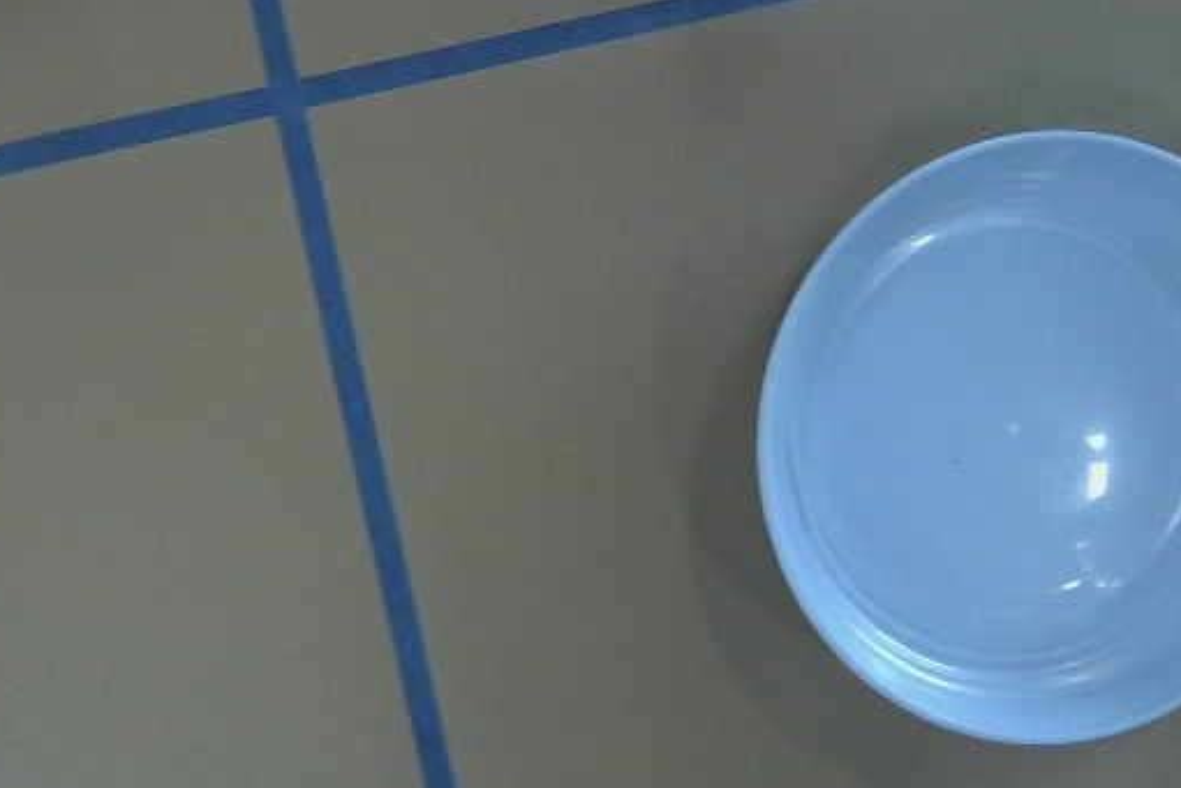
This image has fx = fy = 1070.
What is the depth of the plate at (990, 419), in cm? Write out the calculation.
True size ~ 19.2 cm
Edges: (991, 142), (991, 738)
Apparent size = 738 - 142 = 596 px
Distance = focal length * true size / apparent size = 1070 * 19.2 / 596 = 34.5 cm
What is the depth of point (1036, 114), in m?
0.379
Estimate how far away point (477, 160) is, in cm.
35.9
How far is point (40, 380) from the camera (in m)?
0.346
